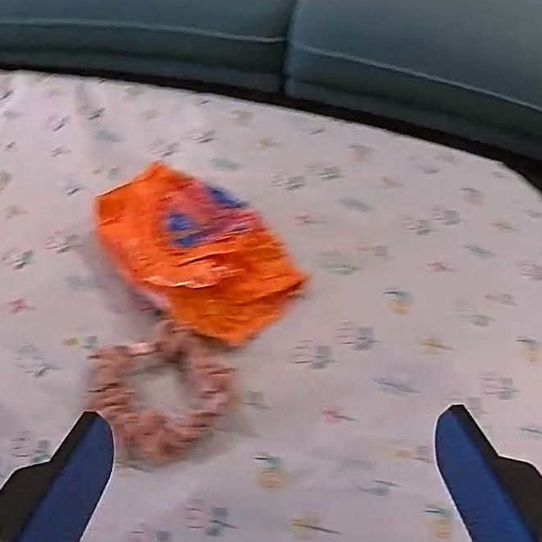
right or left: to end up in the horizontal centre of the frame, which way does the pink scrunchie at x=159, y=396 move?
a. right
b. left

a

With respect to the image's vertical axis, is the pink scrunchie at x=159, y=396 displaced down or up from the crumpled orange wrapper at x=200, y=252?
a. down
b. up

a

